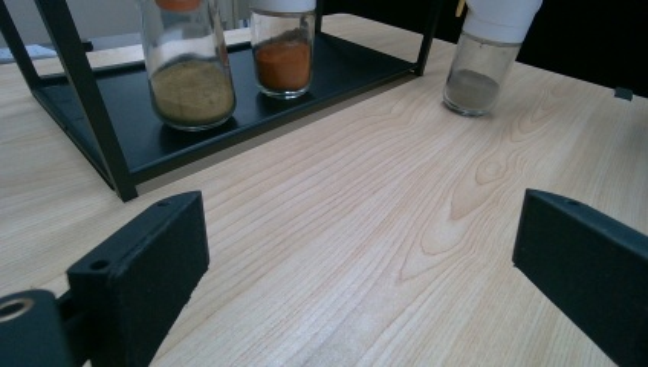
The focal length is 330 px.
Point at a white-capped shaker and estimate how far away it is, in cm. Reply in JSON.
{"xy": [485, 54], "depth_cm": 32.3}
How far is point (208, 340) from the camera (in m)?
0.154
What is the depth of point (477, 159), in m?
0.301
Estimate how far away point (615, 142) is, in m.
0.349
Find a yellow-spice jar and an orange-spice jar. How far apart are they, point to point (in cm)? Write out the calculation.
Yellow-spice jar: at (187, 64), depth ≈ 24.3 cm
Orange-spice jar: at (283, 46), depth ≈ 30.8 cm
Difference in the image plane ≈ 7.5 cm
Depth difference = 30.8 - 24.3 = 6.5 cm
Straight-line distance = √(difference in the image plane² + depth difference²) = √(7.5² + 6.5²) = 9.9 cm
